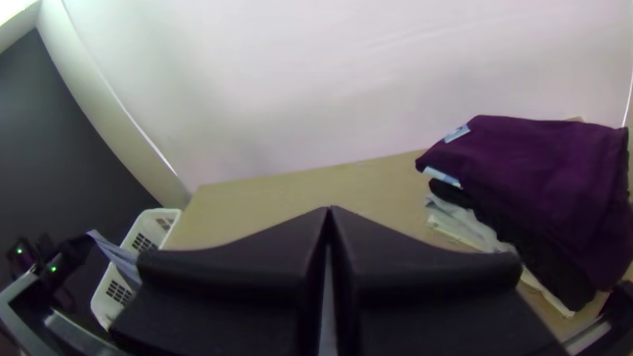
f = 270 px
**At what distance from the camera does point <222, 84> appear? Answer in centimeters. Reply in plain English.**
Point <222, 84> sits 77.3cm from the camera.

**How far is point <359, 55> from where the picture was taken? Answer in centimeters. Reply in plain English.**
The camera is separated from point <359, 55> by 59.6cm.

**What is the depth value of point <218, 166>? Answer in centimeters. Reply in plain English.**
The depth of point <218, 166> is 110.8cm.

**Find the distance between point <174, 182> and the camera. Answer in centimeters. Reply in plain English.**
The depth of point <174, 182> is 138.5cm.

**Distance between point <218, 166> and point <359, 55> please
Answer in centimeters. Reply in plain English.**
The segment joining point <218, 166> and point <359, 55> has a length of 76.9cm.

